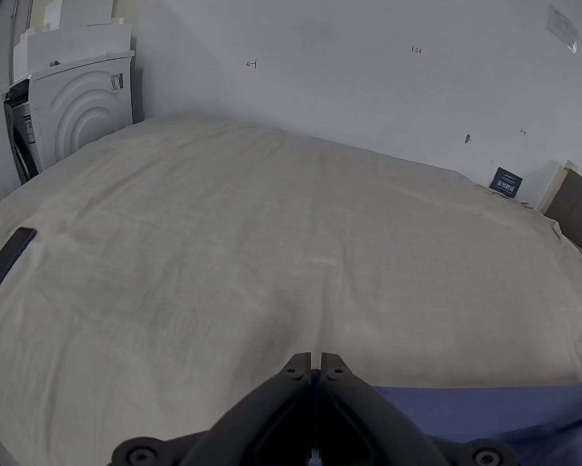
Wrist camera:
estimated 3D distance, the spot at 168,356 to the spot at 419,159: 113.7 cm.
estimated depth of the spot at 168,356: 23.7 cm.
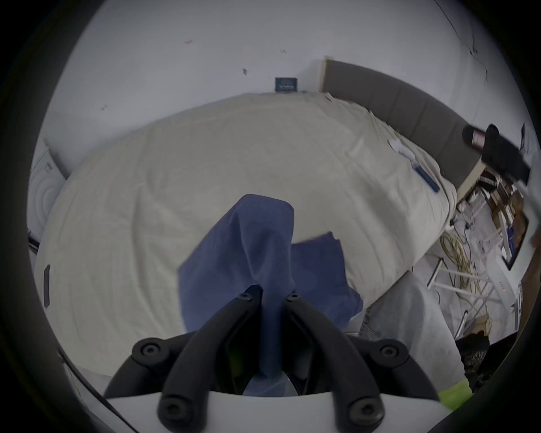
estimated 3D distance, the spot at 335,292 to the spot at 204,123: 72.8 cm.
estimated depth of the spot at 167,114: 79.1 cm.
